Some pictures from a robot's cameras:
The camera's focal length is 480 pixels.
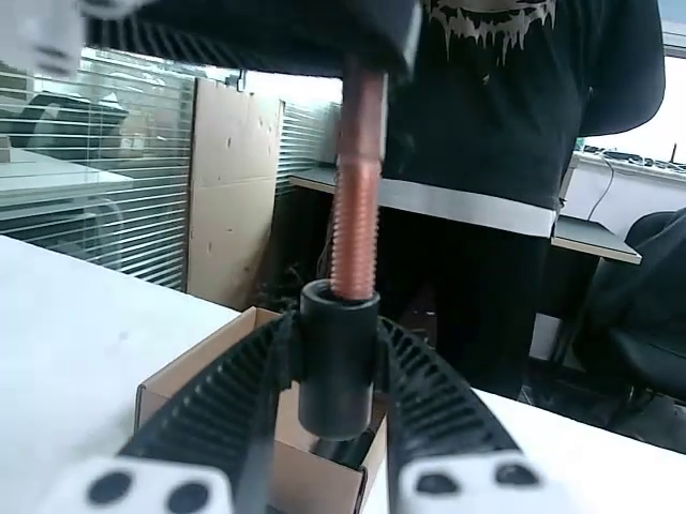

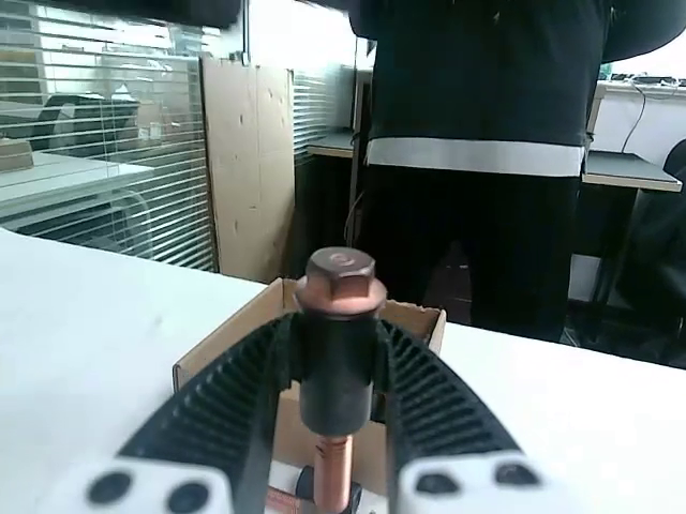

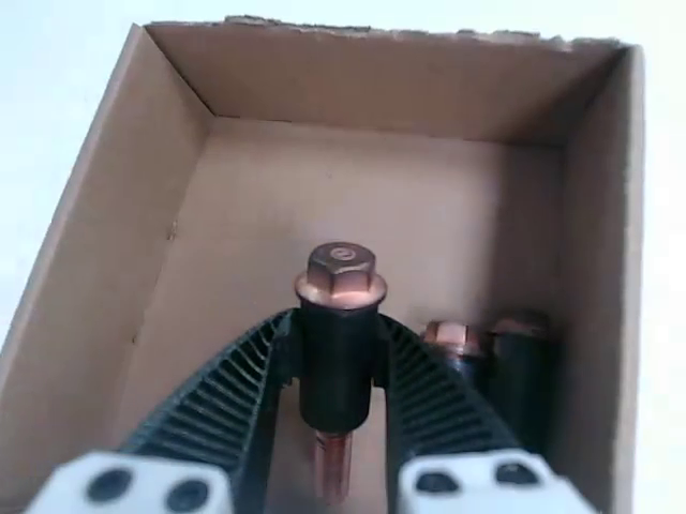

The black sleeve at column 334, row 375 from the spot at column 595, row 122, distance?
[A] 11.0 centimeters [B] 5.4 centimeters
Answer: [A] 11.0 centimeters
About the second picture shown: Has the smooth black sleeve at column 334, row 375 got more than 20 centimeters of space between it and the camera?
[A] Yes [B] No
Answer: [B] No
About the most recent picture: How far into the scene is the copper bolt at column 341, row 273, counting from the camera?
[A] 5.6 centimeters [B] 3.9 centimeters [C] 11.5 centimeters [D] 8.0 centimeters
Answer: [C] 11.5 centimeters
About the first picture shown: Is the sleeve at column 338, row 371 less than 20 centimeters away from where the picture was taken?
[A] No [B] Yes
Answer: [B] Yes
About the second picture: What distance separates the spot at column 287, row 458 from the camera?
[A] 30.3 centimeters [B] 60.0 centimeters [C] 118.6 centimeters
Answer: [A] 30.3 centimeters
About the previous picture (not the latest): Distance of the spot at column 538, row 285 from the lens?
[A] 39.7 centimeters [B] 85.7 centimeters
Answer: [B] 85.7 centimeters
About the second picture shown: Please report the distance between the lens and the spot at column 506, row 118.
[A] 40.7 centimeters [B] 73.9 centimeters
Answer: [B] 73.9 centimeters
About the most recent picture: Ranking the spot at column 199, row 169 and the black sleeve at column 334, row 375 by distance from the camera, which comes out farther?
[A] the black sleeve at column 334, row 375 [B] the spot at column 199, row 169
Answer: [B] the spot at column 199, row 169
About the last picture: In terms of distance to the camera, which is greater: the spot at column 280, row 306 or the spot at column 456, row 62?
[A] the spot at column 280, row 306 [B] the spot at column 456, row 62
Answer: [A] the spot at column 280, row 306
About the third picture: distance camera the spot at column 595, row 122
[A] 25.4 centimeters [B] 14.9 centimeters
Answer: [B] 14.9 centimeters
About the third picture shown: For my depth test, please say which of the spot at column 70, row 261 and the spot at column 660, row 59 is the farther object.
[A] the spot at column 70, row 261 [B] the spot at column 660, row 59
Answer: [B] the spot at column 660, row 59
